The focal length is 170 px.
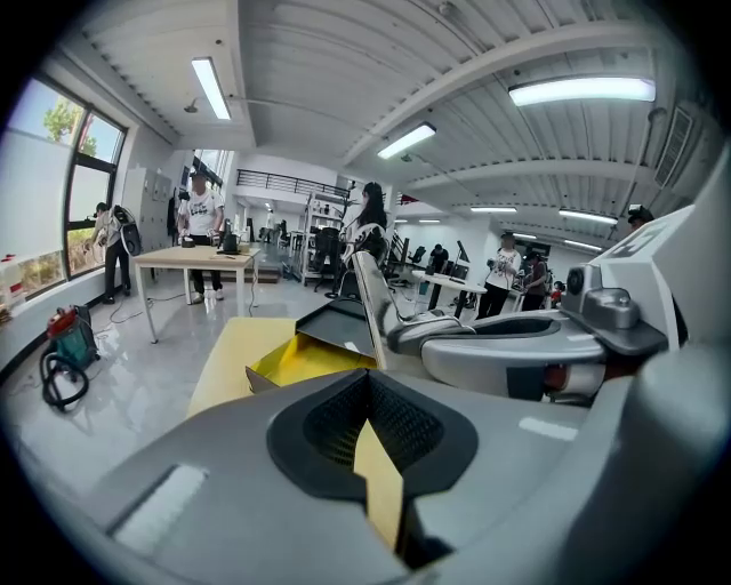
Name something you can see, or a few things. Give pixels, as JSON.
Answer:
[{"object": "box", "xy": [300, 359]}]

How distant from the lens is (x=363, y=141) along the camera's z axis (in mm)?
7066

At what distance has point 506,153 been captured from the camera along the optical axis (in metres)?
5.748

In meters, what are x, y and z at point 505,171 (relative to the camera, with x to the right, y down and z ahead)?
(7.109, -6.335, 6.718)

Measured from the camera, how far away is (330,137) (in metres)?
7.270

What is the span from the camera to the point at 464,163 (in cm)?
801.7

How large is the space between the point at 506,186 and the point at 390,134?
326.34 inches

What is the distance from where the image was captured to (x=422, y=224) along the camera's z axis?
15.378 m

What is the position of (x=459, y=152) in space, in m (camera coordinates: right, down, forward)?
(4.605, -7.267, 7.040)

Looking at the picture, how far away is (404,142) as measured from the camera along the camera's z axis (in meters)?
5.703

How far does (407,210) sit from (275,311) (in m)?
13.874

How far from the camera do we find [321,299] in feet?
25.390

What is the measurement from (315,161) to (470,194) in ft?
37.614

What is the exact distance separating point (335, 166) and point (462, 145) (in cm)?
763.9

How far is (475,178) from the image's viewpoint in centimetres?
852.1
